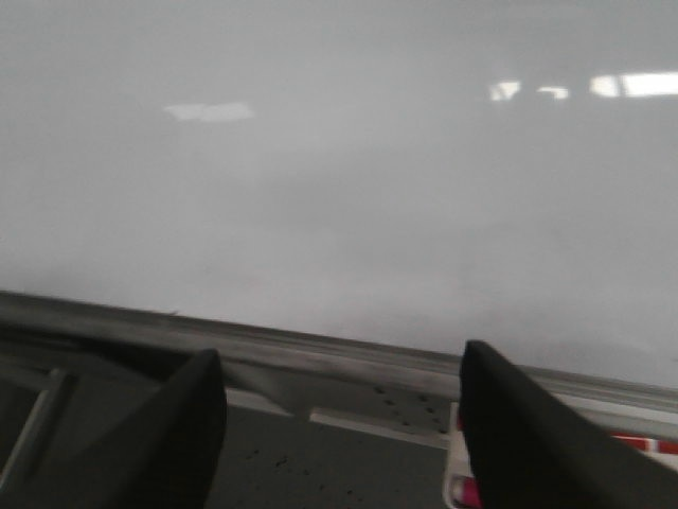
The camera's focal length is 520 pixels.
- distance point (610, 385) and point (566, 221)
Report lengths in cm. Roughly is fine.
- 6 centimeters
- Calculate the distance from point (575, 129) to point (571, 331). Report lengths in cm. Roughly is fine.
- 7 centimeters
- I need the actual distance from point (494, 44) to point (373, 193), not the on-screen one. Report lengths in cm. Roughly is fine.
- 7 centimeters
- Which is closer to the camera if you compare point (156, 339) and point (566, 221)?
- point (566, 221)
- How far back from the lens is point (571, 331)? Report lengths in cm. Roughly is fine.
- 19 centimeters
